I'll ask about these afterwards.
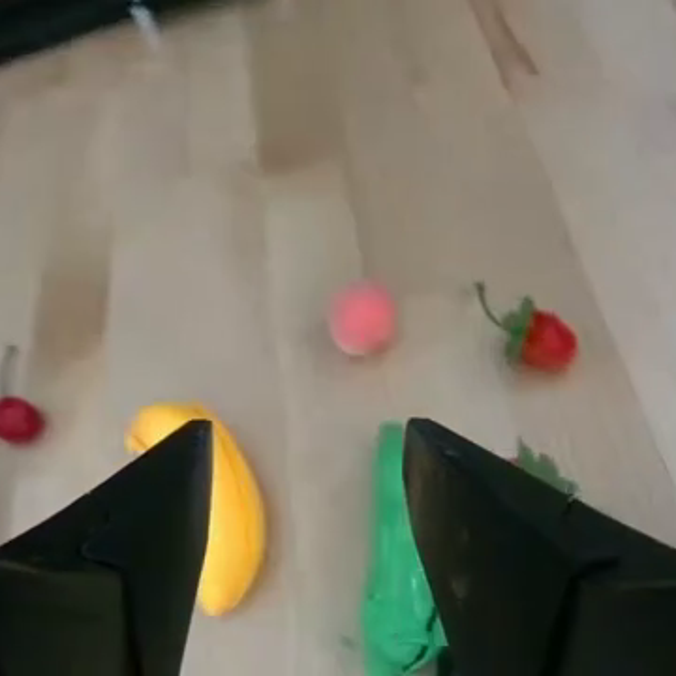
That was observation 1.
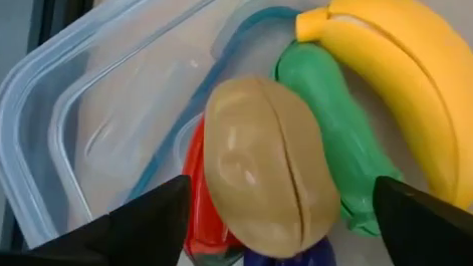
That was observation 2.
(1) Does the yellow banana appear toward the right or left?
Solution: Right
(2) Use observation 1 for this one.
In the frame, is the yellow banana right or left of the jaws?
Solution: Left
